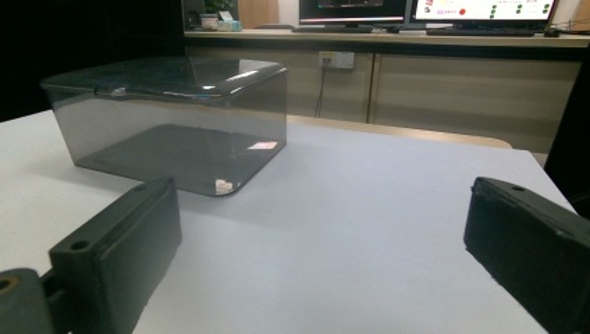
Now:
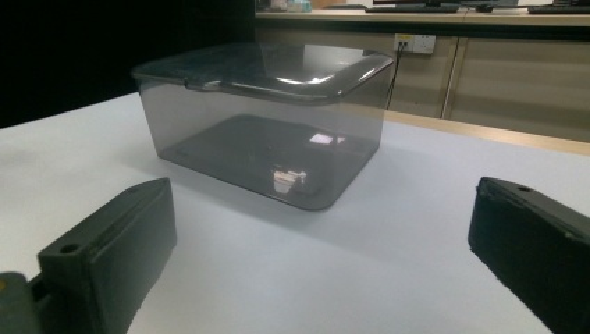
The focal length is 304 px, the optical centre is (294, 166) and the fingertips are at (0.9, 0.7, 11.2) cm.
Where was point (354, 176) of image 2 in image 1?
[260, 167]
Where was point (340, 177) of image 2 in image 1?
[244, 168]
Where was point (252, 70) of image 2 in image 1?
[158, 77]
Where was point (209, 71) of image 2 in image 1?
[118, 80]
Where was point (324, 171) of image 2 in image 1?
[229, 164]
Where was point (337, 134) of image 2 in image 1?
[239, 132]
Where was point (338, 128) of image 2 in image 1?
[240, 126]
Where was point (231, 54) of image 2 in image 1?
[143, 66]
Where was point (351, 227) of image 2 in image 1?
[253, 207]
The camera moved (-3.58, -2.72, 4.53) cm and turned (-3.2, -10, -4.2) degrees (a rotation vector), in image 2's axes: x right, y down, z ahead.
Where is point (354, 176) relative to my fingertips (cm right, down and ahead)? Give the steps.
Match in image 1: (260, 167)
Lens distortion: small
Corrected for the turn = (260, 167) rotated by (3.2, 10, 4.2) degrees = (314, 149)
Disparity in x = 314 - 354 = -40 px
Pixels from centre = 314 - 294 = 20 px
Depth = (focal length · move right - pixels from centre · move ahead) / disparity = (304 · (-3.58) - 20 · 4.53) / (-40) = (-1088.32 - 90.6) / (-40) = -1178.92 / (-40) = 29.5 cm
Right of the camera = (x - centre x) · depth / focal length = (354 - 294) · 29.5 / 304 = 5.8 cm
Down from the camera = (y - centre y) · depth / focal length = (176 - 166) · 29.5 / 304 = 1.0 cm
From the fingertips = (right, down, depth) - fingertips = (5.8, 1.0, 29.5) - (0.9, 0.7, 11.2) = (4.9, 0.3, 18.3) cm
Would the fingertips close on that exact spot? no
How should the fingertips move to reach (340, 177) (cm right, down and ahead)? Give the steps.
Match in image 1: (244, 168)
Lens distortion: small
Corrected for the turn = (244, 168) rotated by (3.2, 10, 4.2) degrees = (298, 149)
Disparity in x = 298 - 340 = -42 px
Pixels from centre = 298 - 294 = 4 px
Depth = (focal length · move right - pixels from centre · move ahead) / disparity = (304 · (-3.58) - 4 · 4.53) / (-42) = (-1088.32 - 18.12) / (-42) = -1106.44 / (-42) = 26.3 cm
Right of the camera = (x - centre x) · depth / focal length = (340 - 294) · 26.3 / 304 = 4.0 cm
Down from the camera = (y - centre y) · depth / focal length = (177 - 166) · 26.3 / 304 = 1.0 cm
From the fingertips = (right, down, depth) - fingertips = (4.0, 1.0, 26.3) - (0.9, 0.7, 11.2) = (3.1, 0.3, 15.1) cm
Would the fingertips close on that exact spot? no
